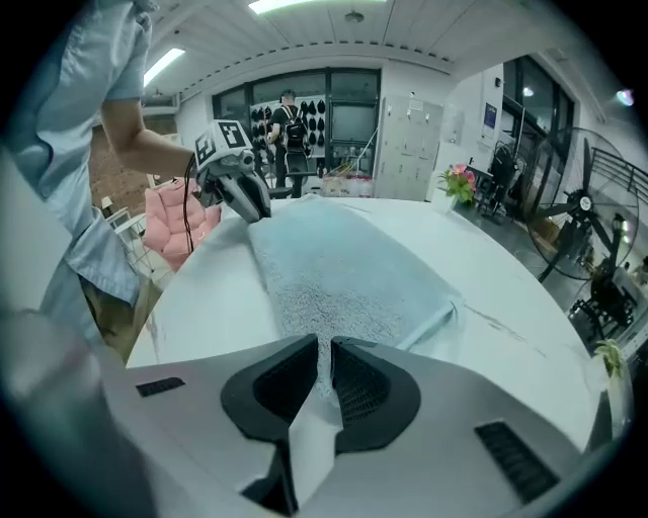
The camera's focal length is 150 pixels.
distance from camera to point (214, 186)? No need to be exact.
~0.22 m

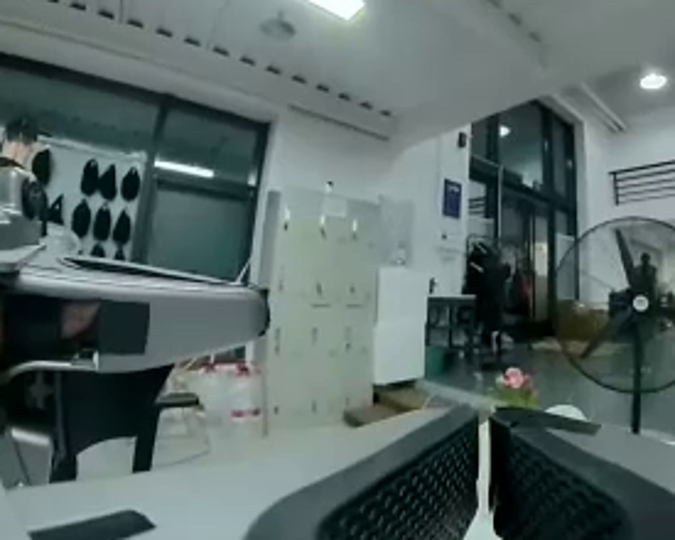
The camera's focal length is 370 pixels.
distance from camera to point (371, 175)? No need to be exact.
~3.73 m

